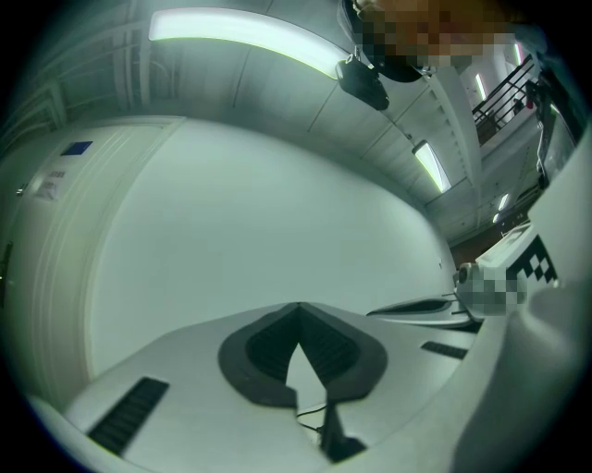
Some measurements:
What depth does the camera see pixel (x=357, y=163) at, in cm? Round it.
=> 123 centimeters
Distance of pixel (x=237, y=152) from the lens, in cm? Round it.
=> 56 centimeters
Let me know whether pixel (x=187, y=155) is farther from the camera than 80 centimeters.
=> No
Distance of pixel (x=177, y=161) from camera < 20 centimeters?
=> No
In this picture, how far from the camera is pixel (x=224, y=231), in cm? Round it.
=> 41 centimeters
